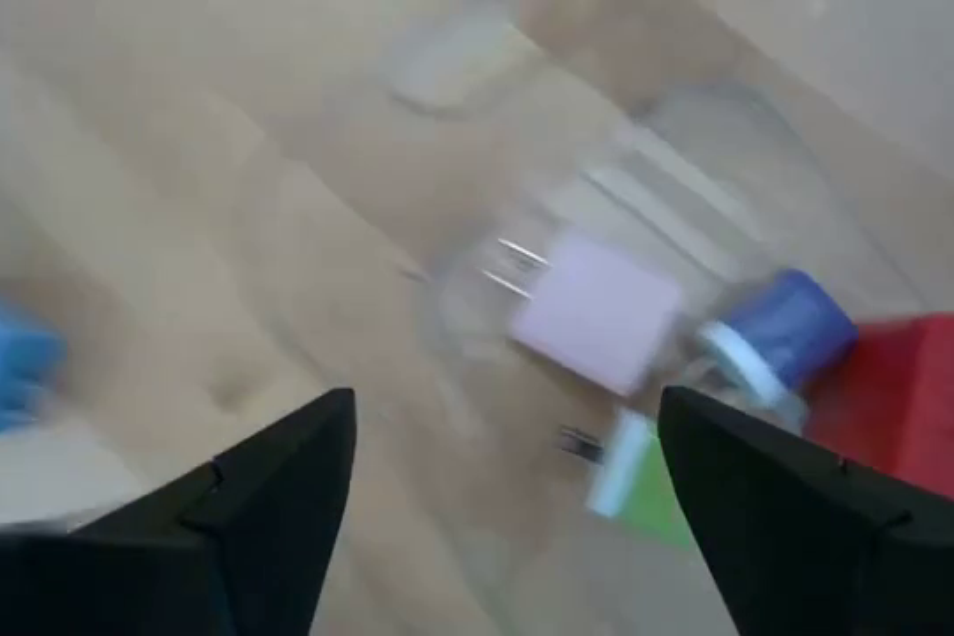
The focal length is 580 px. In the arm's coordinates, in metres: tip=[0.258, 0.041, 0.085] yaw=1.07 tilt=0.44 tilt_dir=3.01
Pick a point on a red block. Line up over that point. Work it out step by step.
Red block: at (919, 403)
Going straight down, the gripper lands at: (535, 379)
Offset right in the image ≈ 0.093 m
Offset up in the image ≈ -0.001 m
Image right, in the arm's axes = (cos(yaw), sin(yaw)) = (cos(1.07), sin(1.07)) = (0.480, 0.877)
Image up, in the arm's axes = (-sin(yaw), cos(yaw)) = (-0.877, 0.480)
Move = offset right · image right + offset up · image up = 0.093 · (0.480, 0.877) + (-0.001) · (-0.877, 0.480) = (0.046, 0.081) m
New position = tip + move = (0.258, 0.041) + (0.046, 0.081) = (0.304, 0.122) m
Distance to move = √(0.046² + 0.081²) = 0.093 m
Lined up to begin with (within 0.02 m)? 0.093 ≥ 0.02, so no
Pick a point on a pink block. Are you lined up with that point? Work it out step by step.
Pink block: at (594, 318)
Going straight down, the gripper lands at: (535, 379)
Offset right in the image ≈ 0.020 m
Offset up in the image ≈ 0.020 m
Image right, in the arm's axes = (cos(yaw), sin(yaw)) = (cos(1.07), sin(1.07)) = (0.480, 0.877)
Image up, in the arm's axes = (-sin(yaw), cos(yaw)) = (-0.877, 0.480)
Move = offset right · image right + offset up · image up = 0.020 · (0.480, 0.877) + 0.020 · (-0.877, 0.480) = (-0.008, 0.027) m
New position = tip + move = (0.258, 0.041) + (-0.008, 0.027) = (0.250, 0.068) m
Distance to move = √((-0.008)² + 0.027²) = 0.028 m
Lined up (within 0.02 m)? 0.028 ≥ 0.02, so no
